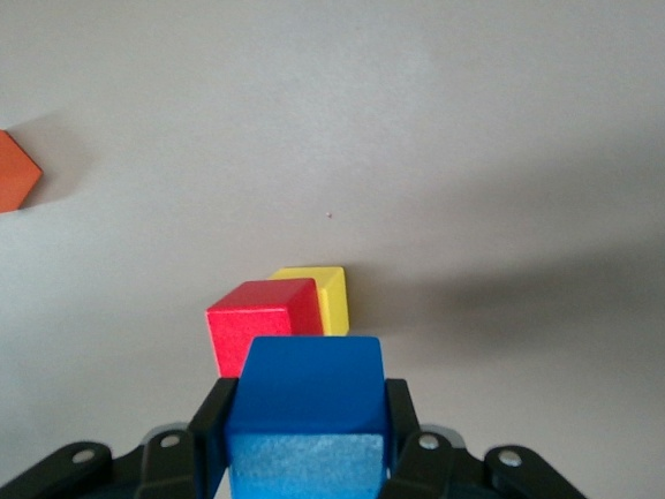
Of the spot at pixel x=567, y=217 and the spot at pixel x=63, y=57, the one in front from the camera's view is the spot at pixel x=567, y=217.
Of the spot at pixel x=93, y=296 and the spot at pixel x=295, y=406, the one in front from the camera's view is the spot at pixel x=295, y=406.
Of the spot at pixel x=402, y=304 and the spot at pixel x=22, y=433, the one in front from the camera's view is the spot at pixel x=402, y=304.
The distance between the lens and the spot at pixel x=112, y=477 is 11.0cm.
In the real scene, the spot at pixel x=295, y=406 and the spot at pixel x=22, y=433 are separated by 45.8cm, point to point.
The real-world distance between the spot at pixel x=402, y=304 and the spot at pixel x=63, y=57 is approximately 31.6cm.
